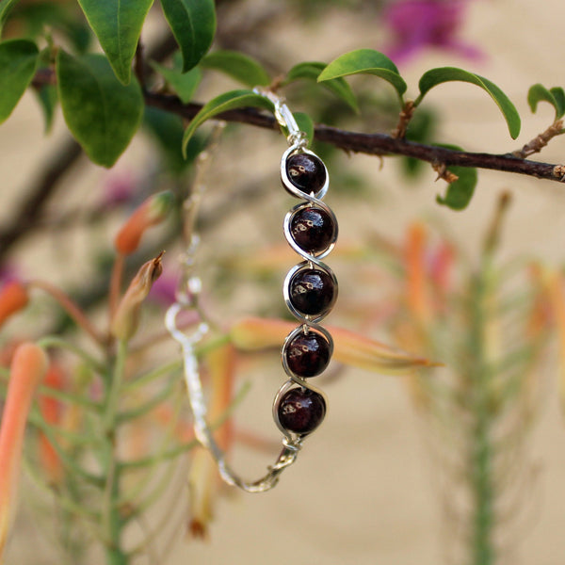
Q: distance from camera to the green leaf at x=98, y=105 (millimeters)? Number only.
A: 178
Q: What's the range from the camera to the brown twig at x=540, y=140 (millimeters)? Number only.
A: 162
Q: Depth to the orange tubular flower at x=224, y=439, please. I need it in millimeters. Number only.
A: 218
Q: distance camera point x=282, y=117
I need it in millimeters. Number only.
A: 174
